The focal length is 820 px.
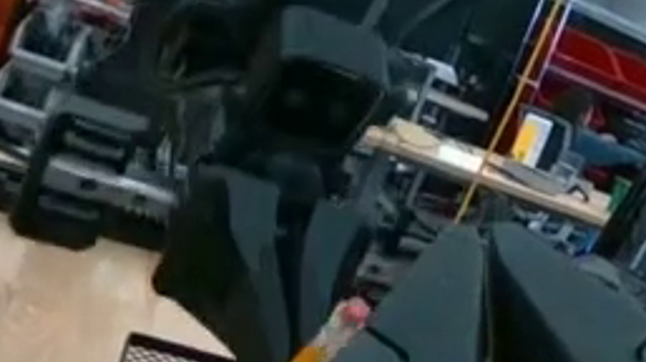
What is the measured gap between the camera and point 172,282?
312mm

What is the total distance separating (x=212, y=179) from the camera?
0.30 metres

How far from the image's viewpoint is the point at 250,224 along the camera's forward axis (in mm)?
295

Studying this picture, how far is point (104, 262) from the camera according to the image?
0.67 meters

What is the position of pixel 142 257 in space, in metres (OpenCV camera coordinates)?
(-0.151, 0.063, 0.713)

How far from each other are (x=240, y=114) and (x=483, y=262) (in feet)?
0.82

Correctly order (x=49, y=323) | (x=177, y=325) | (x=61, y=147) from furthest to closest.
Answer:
1. (x=177, y=325)
2. (x=49, y=323)
3. (x=61, y=147)

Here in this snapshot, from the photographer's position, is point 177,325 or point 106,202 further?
point 177,325

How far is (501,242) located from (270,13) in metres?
0.29

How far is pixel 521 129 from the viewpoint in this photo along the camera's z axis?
298.3cm

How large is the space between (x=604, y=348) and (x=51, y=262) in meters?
0.62

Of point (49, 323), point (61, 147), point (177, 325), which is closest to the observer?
point (61, 147)

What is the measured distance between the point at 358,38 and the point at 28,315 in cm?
33.1

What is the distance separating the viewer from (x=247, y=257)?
285 millimetres

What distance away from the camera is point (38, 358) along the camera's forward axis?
513 millimetres

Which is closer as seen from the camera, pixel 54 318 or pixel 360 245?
pixel 360 245

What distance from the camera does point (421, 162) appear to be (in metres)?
2.42

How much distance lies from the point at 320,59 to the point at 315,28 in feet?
0.07

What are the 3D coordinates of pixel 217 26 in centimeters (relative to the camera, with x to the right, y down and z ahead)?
(-5.0, -7.5, 39.5)

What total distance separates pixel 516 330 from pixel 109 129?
254 millimetres

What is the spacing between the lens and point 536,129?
2.94 m

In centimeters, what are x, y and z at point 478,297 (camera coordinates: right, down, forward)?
(1.6, 1.2, 8.3)
